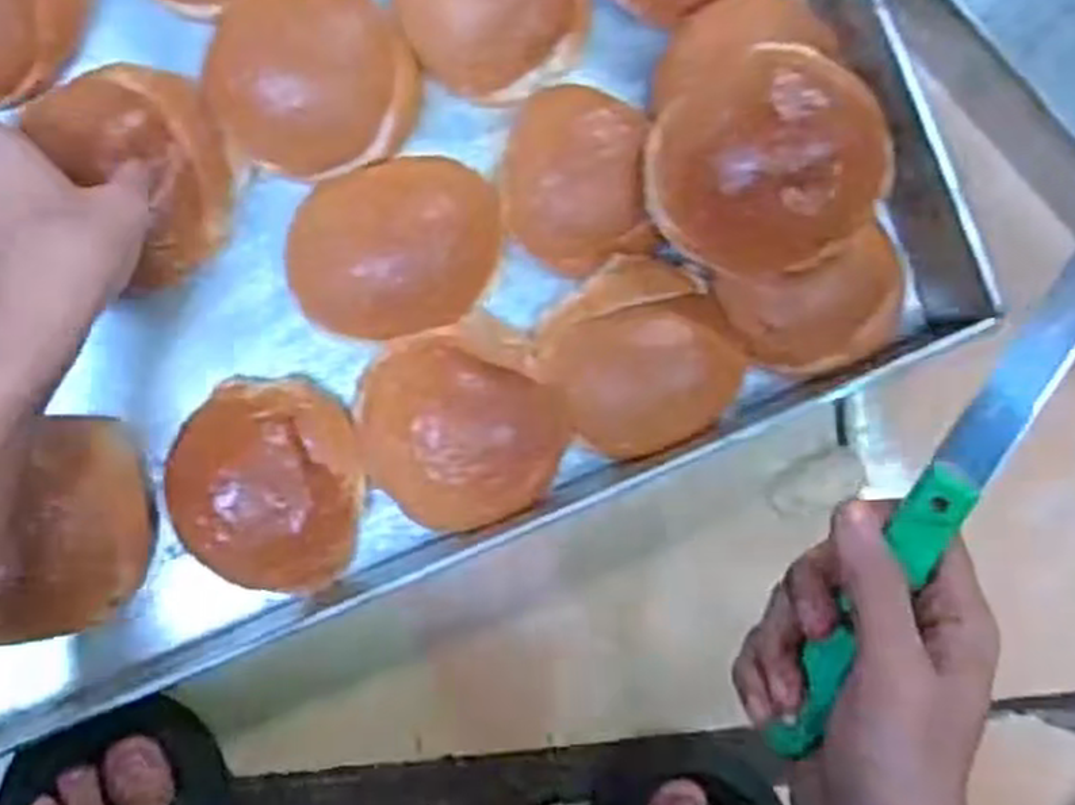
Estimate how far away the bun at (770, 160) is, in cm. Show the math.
Edge pixels: (645, 159), (894, 159)
Real span ~ 12.4 cm
Apparent span = 894 - 645 = 249 px
Focal length ~ 1010 px
Depth = focal length * real span / apparent span = 1010 * 12.4 / 249 = 50.3 cm
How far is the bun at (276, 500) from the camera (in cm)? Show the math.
Edge pixels: (260, 379), (260, 591)
Real span ~ 10.8 cm
Apparent span = 591 - 379 = 212 px
Depth = focal length * real span / apparent span = 1010 * 10.8 / 212 = 51.5 cm
